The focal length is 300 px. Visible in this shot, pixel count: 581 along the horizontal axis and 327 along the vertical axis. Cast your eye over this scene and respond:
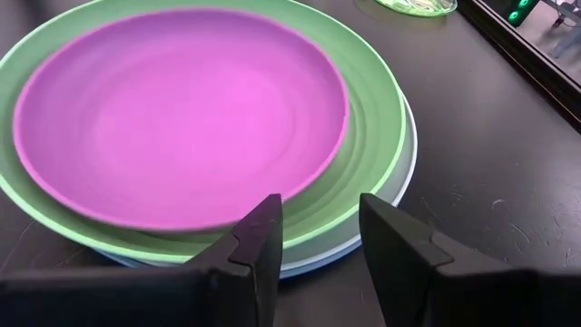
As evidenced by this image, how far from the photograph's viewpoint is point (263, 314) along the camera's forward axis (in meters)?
0.073

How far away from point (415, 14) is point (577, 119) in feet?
0.800

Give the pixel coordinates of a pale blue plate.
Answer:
(398,185)

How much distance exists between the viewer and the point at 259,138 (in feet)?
0.680

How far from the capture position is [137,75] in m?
0.214

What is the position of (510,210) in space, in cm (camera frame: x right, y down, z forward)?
(17.2, 3.8, 22.6)

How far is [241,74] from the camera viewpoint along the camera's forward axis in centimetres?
23.2

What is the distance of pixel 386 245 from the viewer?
0.266ft

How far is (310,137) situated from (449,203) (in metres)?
0.119

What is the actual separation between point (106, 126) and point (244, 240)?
6.56 inches

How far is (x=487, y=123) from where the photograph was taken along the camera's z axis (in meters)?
0.295

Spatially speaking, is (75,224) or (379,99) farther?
(379,99)

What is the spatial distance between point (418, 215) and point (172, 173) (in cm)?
16.9

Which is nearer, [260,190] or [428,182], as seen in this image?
[260,190]

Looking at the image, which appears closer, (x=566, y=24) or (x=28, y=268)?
(x=28, y=268)

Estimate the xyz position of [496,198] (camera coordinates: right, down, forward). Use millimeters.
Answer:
(164, 29, 231)

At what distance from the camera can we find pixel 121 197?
0.161m

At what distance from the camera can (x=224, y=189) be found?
0.587ft
